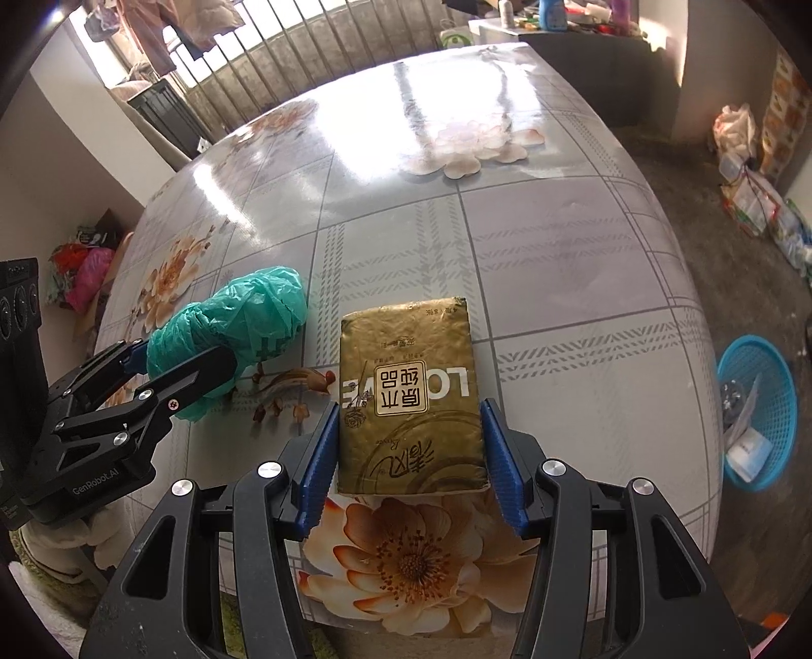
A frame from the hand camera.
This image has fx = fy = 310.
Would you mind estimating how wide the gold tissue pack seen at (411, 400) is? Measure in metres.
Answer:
approximately 0.050 m
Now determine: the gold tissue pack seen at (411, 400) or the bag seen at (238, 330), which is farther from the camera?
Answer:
the bag
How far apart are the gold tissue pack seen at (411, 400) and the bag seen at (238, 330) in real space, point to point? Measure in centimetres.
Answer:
approximately 9.2 cm
